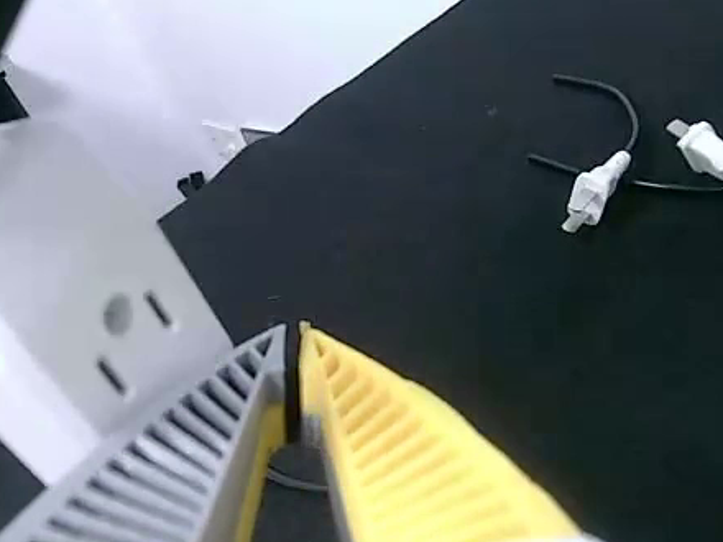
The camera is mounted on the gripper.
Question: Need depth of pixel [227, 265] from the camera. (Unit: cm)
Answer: 42.1 centimetres

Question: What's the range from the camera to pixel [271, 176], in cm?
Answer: 48.8 centimetres

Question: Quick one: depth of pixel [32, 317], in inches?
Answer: 3.7 inches

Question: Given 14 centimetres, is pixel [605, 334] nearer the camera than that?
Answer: no

